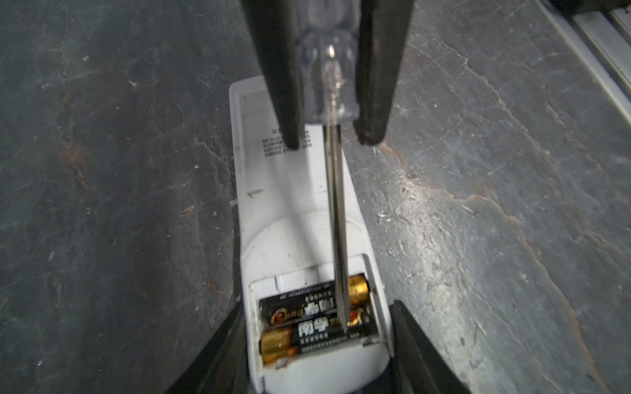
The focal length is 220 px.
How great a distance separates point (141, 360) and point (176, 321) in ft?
0.059

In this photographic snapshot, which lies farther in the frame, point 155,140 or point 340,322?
point 155,140

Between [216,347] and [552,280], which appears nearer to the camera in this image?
[216,347]

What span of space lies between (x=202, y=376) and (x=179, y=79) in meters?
0.162

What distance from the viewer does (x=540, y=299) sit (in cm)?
10.0

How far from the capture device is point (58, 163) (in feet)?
0.423

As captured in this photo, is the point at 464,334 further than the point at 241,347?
Yes

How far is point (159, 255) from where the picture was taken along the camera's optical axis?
0.110 m

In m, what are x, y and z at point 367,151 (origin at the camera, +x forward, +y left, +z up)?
(0.128, -0.028, 0.021)

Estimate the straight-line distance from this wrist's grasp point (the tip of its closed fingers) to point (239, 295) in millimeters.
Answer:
38

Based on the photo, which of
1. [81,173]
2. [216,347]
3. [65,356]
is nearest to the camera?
[216,347]

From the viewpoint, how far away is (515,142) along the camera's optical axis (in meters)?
0.129

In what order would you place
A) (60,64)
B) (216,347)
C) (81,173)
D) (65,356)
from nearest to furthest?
(216,347) → (65,356) → (81,173) → (60,64)

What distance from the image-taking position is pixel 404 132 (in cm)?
13.2

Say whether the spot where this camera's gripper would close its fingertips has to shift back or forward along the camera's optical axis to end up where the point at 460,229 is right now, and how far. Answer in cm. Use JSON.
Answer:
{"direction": "forward", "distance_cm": 1.8}

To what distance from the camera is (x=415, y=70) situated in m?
0.150

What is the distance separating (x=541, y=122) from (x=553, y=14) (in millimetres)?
103

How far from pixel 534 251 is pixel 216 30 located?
0.238 metres

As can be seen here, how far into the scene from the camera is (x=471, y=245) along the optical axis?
0.109m

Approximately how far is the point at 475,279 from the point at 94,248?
18.8 cm

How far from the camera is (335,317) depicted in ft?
0.274

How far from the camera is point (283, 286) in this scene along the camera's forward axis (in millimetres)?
88

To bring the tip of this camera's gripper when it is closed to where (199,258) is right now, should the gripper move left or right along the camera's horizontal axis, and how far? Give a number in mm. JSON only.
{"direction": "left", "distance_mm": 58}

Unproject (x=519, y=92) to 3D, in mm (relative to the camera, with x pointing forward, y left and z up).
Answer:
(142, -129, 59)

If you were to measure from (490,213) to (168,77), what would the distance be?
213 mm

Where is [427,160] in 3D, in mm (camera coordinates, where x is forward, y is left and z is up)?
(126, -61, 16)

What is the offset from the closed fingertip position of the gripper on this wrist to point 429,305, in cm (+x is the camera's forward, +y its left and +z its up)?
(0.6, -5.0, 0.2)
